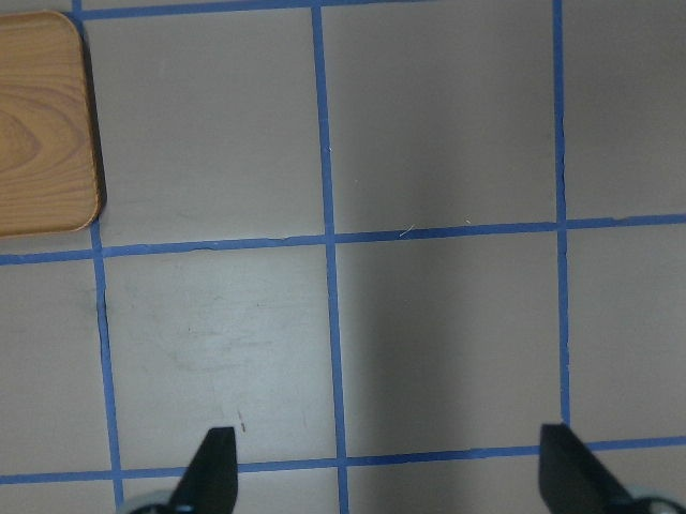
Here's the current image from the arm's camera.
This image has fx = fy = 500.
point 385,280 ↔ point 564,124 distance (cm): 24
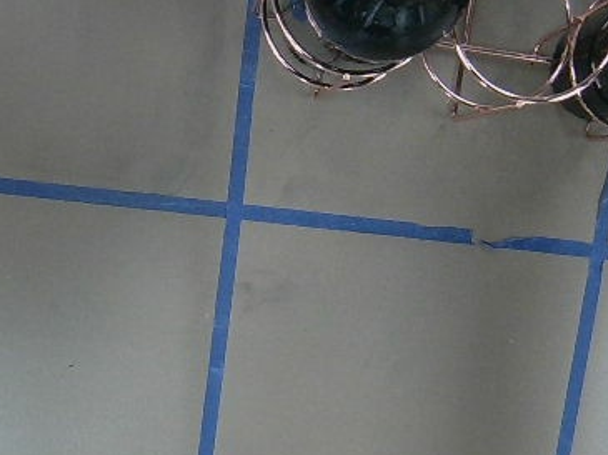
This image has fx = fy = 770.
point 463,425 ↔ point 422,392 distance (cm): 4
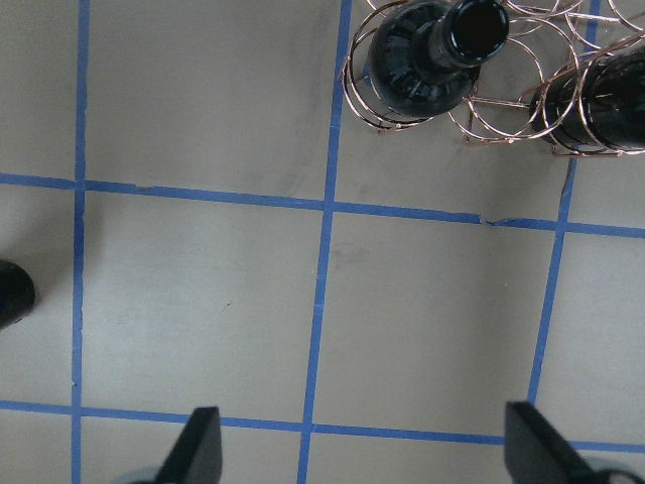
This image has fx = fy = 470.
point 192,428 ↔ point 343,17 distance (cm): 40
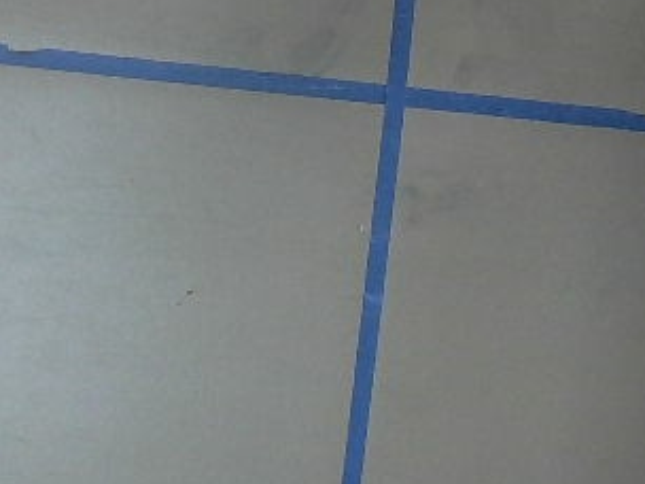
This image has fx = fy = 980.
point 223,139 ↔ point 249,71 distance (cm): 4
